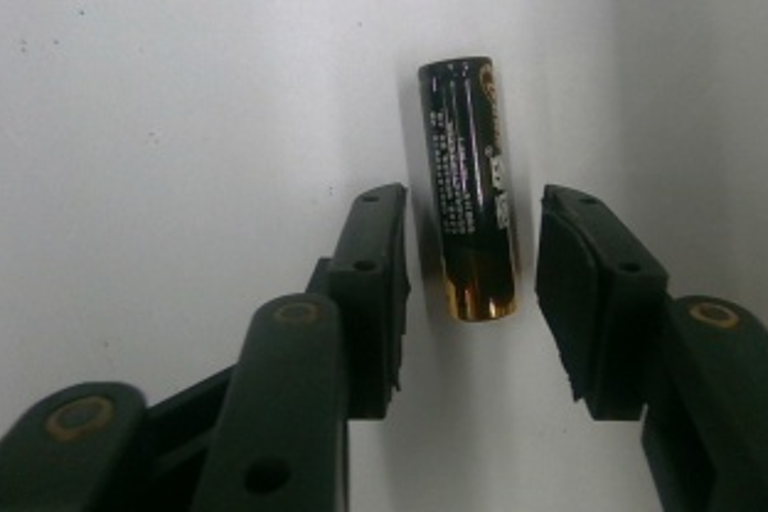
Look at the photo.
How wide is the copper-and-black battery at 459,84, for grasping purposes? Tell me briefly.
For the copper-and-black battery at 459,84, the width is 0.013 meters.
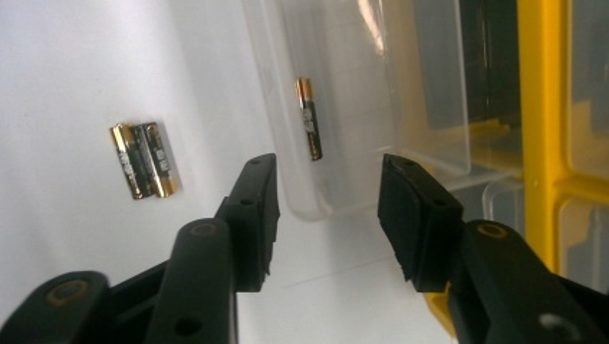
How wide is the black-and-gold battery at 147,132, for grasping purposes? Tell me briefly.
For the black-and-gold battery at 147,132, the width is 0.014 meters.
